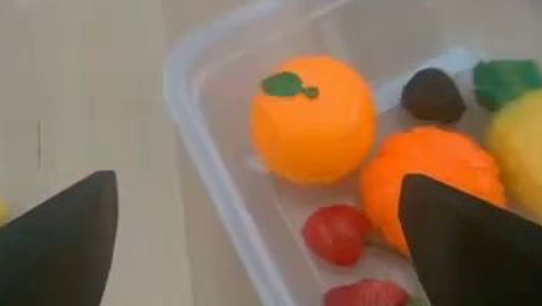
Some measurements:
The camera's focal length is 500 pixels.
Question: How far is the surface at (271, 294) from the surface at (355, 17) (cm)? Round it. Number only.
Answer: 15

Question: How far is the surface at (485, 88) from where the picture was taken (cm)? Round it. Number only.
Answer: 22

Question: How far is the surface at (105, 70) to the surface at (155, 20) (cm)? Round it. Number only.
Answer: 4

